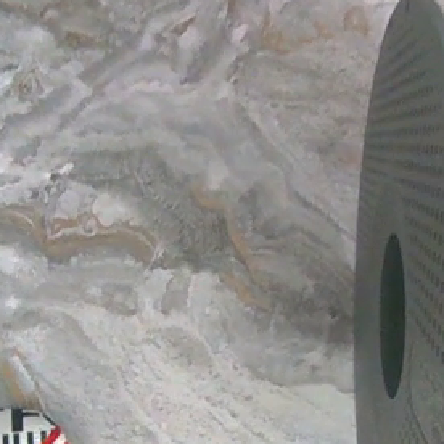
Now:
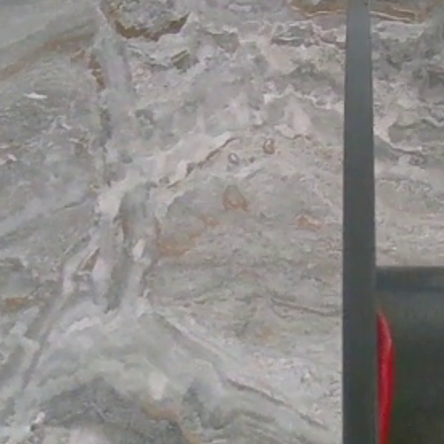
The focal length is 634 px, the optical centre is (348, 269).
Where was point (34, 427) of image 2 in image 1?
[56, 176]
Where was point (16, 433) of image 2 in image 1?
[31, 177]
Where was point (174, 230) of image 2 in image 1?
[284, 28]
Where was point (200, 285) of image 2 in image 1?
[295, 90]
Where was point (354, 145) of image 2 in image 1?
moved
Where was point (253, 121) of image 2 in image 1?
out of view
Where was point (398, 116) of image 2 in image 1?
out of view
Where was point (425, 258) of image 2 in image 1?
out of view
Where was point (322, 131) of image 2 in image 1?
out of view
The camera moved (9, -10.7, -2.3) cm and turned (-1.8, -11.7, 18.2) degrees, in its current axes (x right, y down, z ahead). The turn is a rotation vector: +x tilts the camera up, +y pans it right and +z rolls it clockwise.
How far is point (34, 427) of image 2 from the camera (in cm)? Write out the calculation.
Match in image 1: (56, 176)
Lens distortion: small
With the camera's turn undone = (56, 176) rotated by (1.8, 11.7, -18.2) degrees = (183, 233)
Disparity in y = 233 - 427 = -194 px
Pixels from centre = 233 - 269 = -36 px
Depth = (focal length · move down - pixels from centre · move ahead) / disparity = (634 · (-10.7) - (-36) · (-2.3)) / (-194) = (-6783.8 - 82.8) / (-194) = -6866.6 / (-194) = 35.4 cm
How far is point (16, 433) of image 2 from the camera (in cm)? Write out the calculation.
Match in image 1: (31, 177)
Lens distortion: small
With the camera's turn undone = (31, 177) rotated by (1.8, 11.7, -18.2) degrees = (163, 241)
Disparity in y = 241 - 433 = -192 px
Pixels from centre = 241 - 269 = -28 px
Depth = (focal length · move down - pixels from centre · move ahead) / disparity = (634 · (-10.7) - (-28) · (-2.3)) / (-192) = (-6783.8 - 64.4) / (-192) = -6848.2 / (-192) = 35.7 cm
